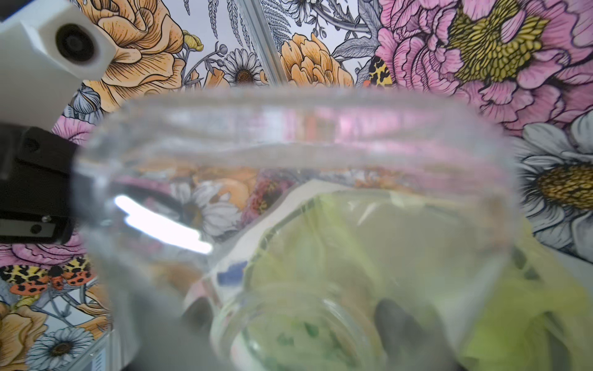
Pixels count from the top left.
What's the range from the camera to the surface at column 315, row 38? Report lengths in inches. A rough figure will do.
About 18 in from the camera.

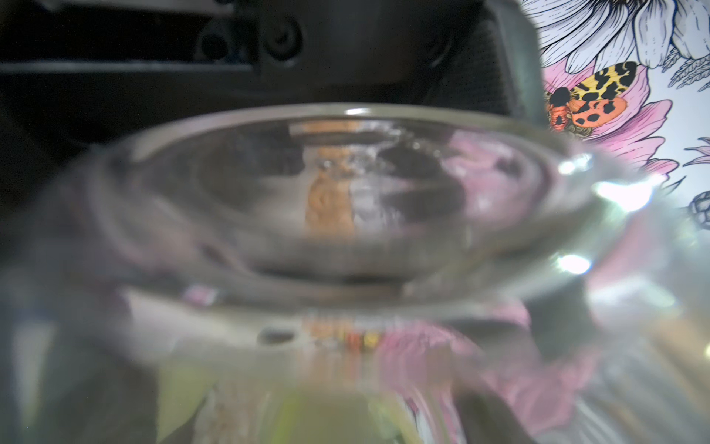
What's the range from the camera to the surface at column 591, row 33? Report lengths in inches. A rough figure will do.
About 15 in from the camera.

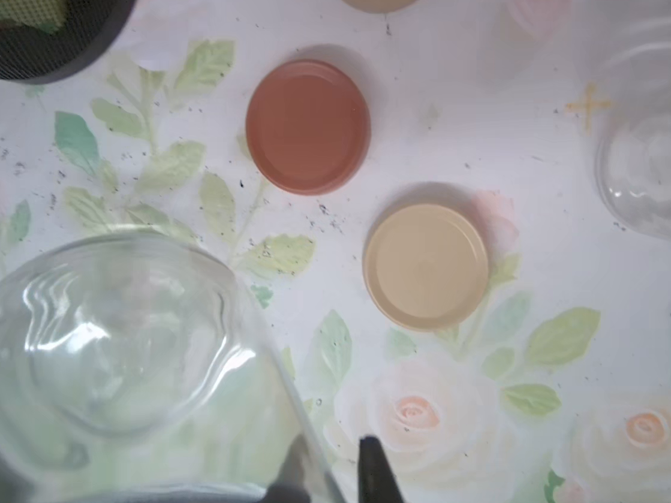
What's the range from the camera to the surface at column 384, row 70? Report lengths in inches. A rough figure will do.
About 11 in from the camera.

